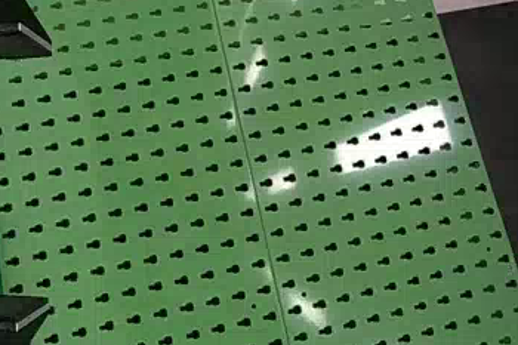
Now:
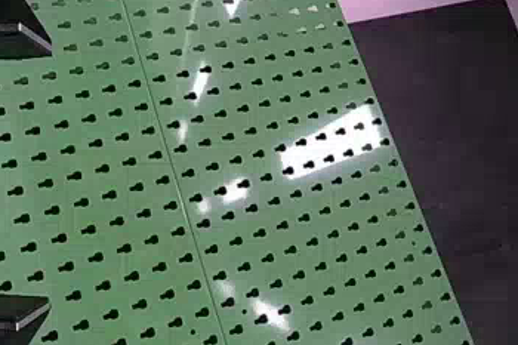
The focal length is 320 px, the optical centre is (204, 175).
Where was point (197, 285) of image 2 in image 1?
[261, 264]
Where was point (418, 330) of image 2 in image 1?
[484, 339]
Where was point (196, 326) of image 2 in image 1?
[257, 301]
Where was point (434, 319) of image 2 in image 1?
[504, 330]
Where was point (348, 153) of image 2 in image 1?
[424, 151]
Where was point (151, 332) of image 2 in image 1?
[216, 301]
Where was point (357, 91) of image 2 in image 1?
[441, 87]
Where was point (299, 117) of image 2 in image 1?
[375, 111]
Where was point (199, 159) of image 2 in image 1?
[271, 146]
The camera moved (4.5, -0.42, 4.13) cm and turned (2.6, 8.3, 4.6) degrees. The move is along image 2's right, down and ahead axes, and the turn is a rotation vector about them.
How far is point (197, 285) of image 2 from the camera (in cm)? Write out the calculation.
In image 1: (261, 264)
Lens distortion: small
Without the rotation = (261, 264) rotated by (-2.6, -8.3, -4.6) degrees = (222, 275)
Disparity in x = 222 - 197 = 25 px
Pixels from centre = 222 - 204 = 18 px
Depth = (focal length * move right - pixels from centre * move ahead) / disparity = (320 * 4.5 - 18 * 4.13) / 25 = (1440 - 74.34) / 25 = 1365.66 / 25 = 54.6 cm
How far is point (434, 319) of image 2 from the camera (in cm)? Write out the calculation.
In image 1: (504, 330)
Lens distortion: small
Without the rotation = (504, 330) rotated by (-2.6, -8.3, -4.6) degrees = (442, 308)
Disparity in y = 308 - 319 = -11 px
Pixels from centre = 308 - 175 = 133 px
Depth = (focal length * move down - pixels from centre * move ahead) / disparity = (320 * (-0.42) - 133 * 4.13) / (-11) = (-134.4 - 549.29) / (-11) = -683.69 / (-11) = 62.2 cm
